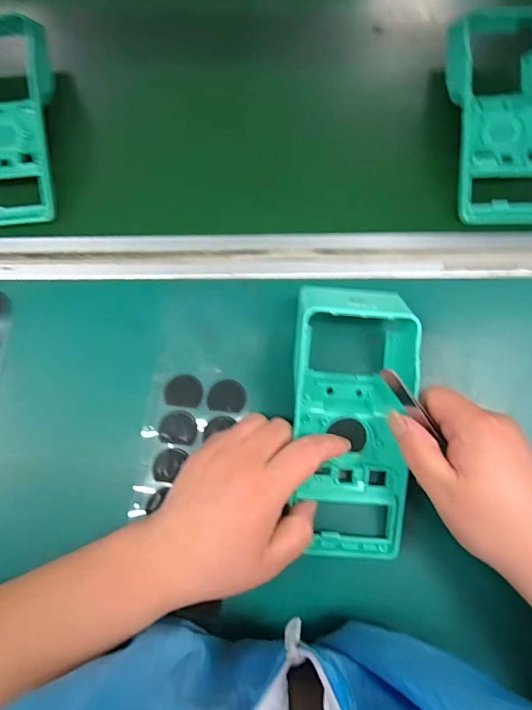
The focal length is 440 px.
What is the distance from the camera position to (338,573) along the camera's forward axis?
1.102 feet

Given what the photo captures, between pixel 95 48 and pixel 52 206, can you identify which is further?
pixel 95 48

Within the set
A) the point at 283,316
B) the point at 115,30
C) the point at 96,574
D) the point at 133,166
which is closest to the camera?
the point at 96,574

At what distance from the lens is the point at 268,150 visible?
643 mm

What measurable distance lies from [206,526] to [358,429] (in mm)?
129

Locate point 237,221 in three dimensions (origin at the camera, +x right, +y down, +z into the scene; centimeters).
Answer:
(-4.7, -21.6, 69.8)

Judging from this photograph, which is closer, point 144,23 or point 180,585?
point 180,585

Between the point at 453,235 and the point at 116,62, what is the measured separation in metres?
0.459

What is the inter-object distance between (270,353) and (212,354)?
0.047 metres

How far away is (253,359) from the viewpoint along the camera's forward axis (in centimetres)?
34.6

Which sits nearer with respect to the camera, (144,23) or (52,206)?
(52,206)

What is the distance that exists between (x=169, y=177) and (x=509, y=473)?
0.585 metres

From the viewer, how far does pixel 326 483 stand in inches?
12.17

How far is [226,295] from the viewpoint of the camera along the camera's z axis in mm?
355

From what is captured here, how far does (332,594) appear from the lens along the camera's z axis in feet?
1.085

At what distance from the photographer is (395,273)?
363 millimetres

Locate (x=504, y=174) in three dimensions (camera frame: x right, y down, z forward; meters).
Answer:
(0.202, -0.153, 0.372)

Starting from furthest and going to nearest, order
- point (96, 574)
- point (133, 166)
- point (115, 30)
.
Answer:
point (133, 166)
point (115, 30)
point (96, 574)

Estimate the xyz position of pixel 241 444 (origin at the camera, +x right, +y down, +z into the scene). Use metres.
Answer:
(-0.016, 0.058, 0.288)

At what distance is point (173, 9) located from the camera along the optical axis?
50.6 centimetres

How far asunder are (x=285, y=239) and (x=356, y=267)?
2.55 inches

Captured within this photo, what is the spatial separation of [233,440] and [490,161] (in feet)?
1.030

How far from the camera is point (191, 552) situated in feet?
0.858
